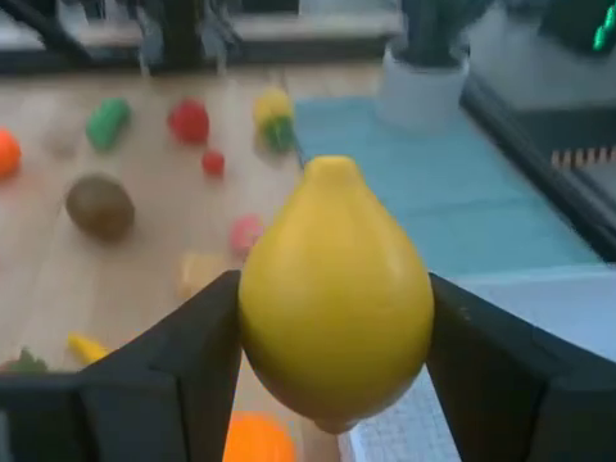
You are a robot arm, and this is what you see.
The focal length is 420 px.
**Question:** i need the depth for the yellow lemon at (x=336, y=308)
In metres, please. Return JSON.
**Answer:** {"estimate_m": 0.081}

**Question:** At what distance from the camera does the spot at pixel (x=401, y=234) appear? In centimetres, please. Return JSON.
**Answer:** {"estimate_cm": 9.2}

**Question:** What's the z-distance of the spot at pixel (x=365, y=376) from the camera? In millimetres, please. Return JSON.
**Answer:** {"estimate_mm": 84}

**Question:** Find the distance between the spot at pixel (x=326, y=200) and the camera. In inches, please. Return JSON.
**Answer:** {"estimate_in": 3.5}

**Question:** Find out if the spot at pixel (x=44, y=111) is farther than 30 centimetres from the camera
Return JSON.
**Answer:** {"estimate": true}

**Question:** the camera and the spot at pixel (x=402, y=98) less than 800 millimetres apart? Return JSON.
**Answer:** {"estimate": true}

